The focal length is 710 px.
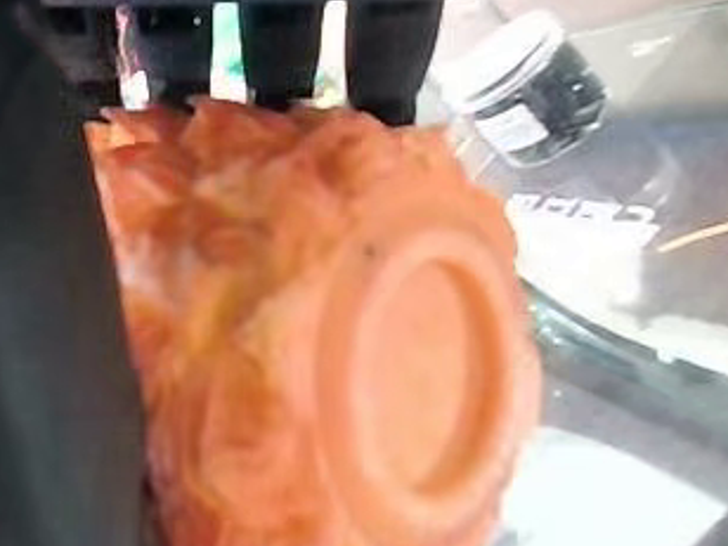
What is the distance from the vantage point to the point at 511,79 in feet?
1.245

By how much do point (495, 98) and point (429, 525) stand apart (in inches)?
12.43

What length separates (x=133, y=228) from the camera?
8.5cm

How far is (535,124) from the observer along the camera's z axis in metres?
0.388

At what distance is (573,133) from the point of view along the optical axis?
394 millimetres

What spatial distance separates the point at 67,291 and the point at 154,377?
0.029 metres

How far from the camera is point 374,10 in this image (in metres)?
0.099

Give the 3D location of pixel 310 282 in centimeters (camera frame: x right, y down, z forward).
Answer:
(-0.6, 0.1, 8.3)

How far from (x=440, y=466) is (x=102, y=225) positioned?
0.190 feet

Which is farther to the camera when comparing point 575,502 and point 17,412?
point 575,502

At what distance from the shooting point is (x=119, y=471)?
66 millimetres

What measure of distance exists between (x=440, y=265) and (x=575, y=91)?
31.9 cm

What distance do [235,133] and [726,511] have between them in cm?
21.0

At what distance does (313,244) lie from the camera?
0.085m

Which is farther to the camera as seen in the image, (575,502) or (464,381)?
(575,502)

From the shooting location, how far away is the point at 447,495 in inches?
3.91

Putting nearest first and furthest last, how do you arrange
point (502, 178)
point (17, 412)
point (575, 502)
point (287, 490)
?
point (17, 412) → point (287, 490) → point (575, 502) → point (502, 178)

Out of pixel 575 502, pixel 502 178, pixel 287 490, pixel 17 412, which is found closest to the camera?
pixel 17 412

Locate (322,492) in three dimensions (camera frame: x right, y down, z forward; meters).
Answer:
(-0.005, 0.025, 0.087)

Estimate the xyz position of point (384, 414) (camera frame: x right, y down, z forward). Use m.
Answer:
(0.002, 0.017, 0.091)

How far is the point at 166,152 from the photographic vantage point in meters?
0.090

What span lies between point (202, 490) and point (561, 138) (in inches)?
13.63
